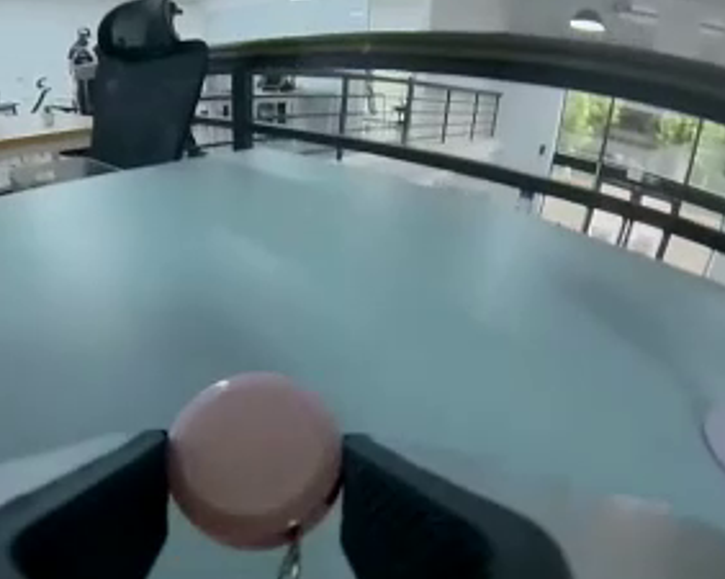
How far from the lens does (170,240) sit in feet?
1.25

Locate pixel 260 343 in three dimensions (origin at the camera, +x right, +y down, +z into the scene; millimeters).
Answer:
(-70, 39, 266)

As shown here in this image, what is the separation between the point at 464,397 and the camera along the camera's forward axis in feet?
0.82

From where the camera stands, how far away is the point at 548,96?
6.77 m

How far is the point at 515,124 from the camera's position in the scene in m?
7.17

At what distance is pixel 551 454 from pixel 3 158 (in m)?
1.60

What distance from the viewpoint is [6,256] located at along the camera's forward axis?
0.30 m

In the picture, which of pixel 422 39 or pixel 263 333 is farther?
pixel 422 39

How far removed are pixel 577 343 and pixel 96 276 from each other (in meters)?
0.42

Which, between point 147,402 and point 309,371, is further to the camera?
point 309,371

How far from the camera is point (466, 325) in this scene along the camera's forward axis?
12.69 inches

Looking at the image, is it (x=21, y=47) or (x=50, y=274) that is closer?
(x=50, y=274)

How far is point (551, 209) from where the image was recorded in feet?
25.68

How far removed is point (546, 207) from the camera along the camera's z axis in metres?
7.85

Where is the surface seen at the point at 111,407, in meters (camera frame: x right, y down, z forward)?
(-0.138, 0.072, 0.189)

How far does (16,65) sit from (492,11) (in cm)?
779.5

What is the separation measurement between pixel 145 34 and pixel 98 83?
28.9 centimetres
